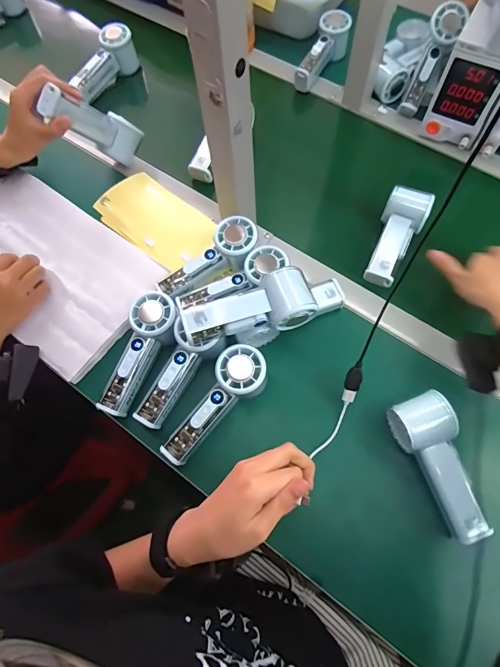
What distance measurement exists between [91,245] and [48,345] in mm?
153

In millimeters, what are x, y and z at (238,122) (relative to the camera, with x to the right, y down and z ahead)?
(-11, -220, 385)

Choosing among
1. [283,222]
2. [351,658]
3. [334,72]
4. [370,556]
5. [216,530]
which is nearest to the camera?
[216,530]

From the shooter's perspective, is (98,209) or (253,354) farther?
(98,209)

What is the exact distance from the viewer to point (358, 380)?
43.4 cm

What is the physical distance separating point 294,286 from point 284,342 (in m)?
0.095

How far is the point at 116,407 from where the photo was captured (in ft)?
1.462

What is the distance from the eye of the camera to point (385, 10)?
1.714 feet

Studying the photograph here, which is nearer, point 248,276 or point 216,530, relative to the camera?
point 216,530

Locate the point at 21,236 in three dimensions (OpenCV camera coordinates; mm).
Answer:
(-352, -150, 588)

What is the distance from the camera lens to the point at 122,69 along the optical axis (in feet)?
2.358

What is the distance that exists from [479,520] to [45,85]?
722 millimetres

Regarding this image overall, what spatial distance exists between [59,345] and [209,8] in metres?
0.403

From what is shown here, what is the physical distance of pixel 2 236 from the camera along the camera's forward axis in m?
0.585

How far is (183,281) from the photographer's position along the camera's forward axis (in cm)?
49.5

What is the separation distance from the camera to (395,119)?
0.646 metres

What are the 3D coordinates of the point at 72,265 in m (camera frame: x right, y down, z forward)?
(-0.256, -0.099, 0.548)

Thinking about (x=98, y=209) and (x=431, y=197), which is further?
(x=98, y=209)

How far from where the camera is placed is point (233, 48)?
0.321 metres

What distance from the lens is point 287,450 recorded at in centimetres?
34.5

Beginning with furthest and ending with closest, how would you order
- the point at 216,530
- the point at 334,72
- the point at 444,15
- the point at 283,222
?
the point at 283,222 > the point at 334,72 > the point at 444,15 > the point at 216,530

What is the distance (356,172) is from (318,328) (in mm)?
506

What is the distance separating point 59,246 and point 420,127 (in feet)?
2.029
